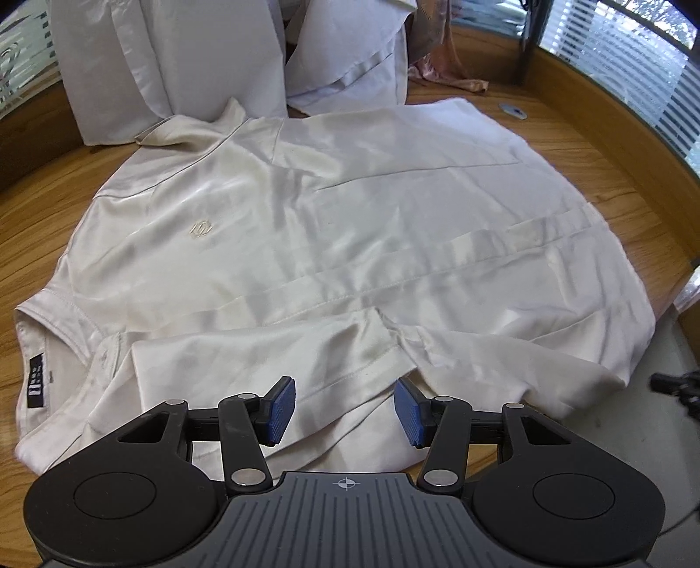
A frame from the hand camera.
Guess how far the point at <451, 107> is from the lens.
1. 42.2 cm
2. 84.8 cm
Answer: 1.
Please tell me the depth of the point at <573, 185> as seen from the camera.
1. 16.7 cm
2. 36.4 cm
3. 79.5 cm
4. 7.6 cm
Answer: 2.
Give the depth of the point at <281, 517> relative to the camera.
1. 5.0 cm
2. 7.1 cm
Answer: 1.
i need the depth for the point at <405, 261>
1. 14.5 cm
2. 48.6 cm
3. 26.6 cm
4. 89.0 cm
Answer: 3.
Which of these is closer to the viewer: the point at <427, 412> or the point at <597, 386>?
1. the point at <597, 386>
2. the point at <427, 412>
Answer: 2.
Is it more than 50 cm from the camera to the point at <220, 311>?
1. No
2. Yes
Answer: 1.
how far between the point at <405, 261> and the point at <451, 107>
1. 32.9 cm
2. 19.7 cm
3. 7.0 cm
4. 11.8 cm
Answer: 1.
